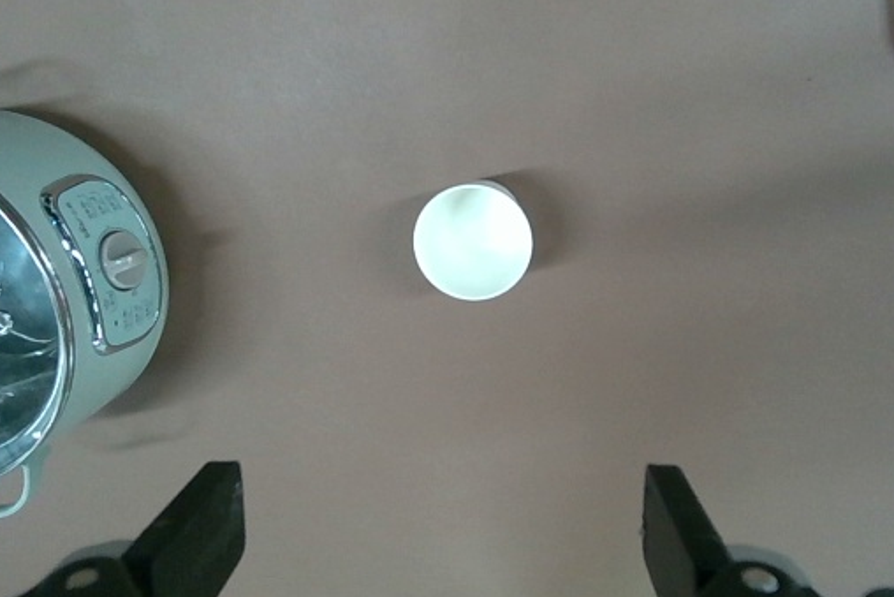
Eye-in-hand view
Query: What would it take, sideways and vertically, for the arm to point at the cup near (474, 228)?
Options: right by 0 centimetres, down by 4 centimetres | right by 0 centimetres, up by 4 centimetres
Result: right by 0 centimetres, up by 4 centimetres
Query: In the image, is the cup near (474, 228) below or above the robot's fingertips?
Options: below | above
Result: above
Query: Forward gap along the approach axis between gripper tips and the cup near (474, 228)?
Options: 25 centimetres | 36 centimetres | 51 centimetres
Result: 36 centimetres
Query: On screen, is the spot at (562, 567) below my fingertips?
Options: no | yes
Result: yes
